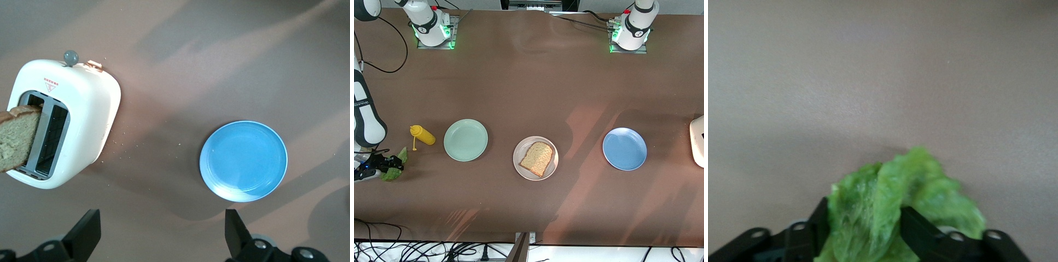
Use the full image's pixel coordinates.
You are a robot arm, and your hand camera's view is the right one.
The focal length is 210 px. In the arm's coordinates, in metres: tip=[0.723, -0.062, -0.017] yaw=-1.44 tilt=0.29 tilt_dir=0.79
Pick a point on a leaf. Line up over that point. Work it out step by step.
Leaf: at (894, 210)
Going straight down, the gripper lands at: (870, 208)
Gap right in the image ≈ 0.024 m
Gap up in the image ≈ 0.010 m
Image right, in the arm's axes = (cos(yaw), sin(yaw)) = (cos(-1.44), sin(-1.44)) = (0.130, -0.991)
Image up, in the arm's axes = (-sin(yaw), cos(yaw)) = (0.991, 0.130)
Move = gap right × image right + gap up × image up = 0.024 × (0.130, -0.991) + 0.010 × (0.991, 0.130) = (0.013, -0.022) m
Target = tip + move = (0.723, -0.062) + (0.013, -0.022) = (0.736, -0.084) m
Distance to move = √(0.013² + (-0.022)²) = 0.026 m
Lined up already (within 0.02 m)? 0.026 ≥ 0.02, so no
